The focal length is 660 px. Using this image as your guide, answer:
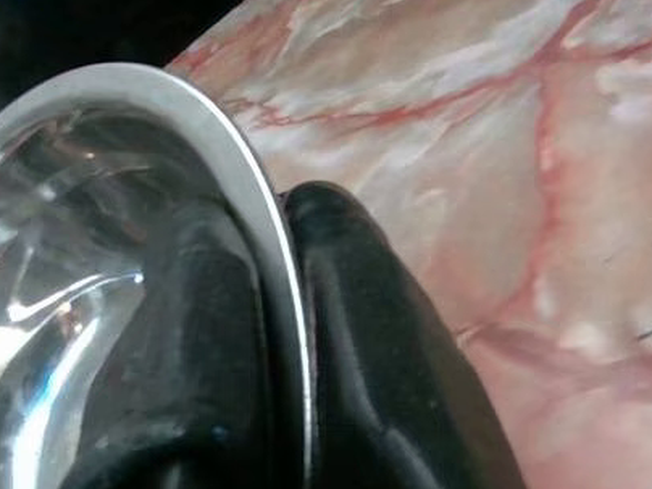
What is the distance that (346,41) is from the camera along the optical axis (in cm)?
45.7

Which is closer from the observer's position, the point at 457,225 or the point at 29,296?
the point at 29,296

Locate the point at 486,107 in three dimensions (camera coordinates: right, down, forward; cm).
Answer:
(6.8, -5.8, 29.5)

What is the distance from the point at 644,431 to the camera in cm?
15.1

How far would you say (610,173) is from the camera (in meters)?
0.223

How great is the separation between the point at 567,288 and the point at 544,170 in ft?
0.205

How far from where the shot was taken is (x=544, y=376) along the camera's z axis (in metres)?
0.177

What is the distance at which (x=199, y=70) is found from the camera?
2.287ft

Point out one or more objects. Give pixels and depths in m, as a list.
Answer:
- bowl (42,394): 0.157 m

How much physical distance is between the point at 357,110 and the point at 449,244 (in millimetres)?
150

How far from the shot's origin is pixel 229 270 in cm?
6.8

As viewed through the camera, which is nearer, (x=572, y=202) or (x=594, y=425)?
(x=594, y=425)

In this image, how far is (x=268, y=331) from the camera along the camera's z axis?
69 mm

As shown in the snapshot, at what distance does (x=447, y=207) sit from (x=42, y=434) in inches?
6.65

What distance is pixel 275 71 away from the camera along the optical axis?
1.664 feet

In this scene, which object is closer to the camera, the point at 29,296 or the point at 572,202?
the point at 29,296

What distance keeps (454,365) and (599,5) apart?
284mm

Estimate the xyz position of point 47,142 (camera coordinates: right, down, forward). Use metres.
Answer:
(-0.062, -0.023, 0.141)
